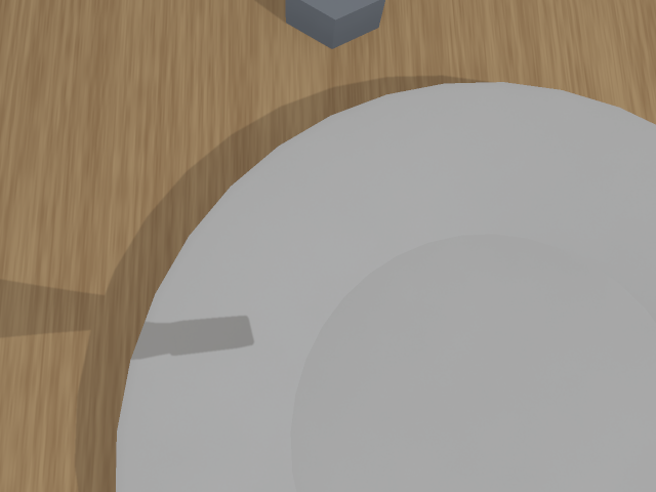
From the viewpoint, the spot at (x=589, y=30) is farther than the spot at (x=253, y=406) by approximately 2.0 inches.
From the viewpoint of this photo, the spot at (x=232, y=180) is 9.1 inches away.
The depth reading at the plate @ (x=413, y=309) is 8.6 inches.
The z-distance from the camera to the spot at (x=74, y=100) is 9.2 inches.
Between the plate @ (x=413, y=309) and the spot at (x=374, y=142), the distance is 2.4 inches.
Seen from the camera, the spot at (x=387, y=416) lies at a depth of 8.2 inches.
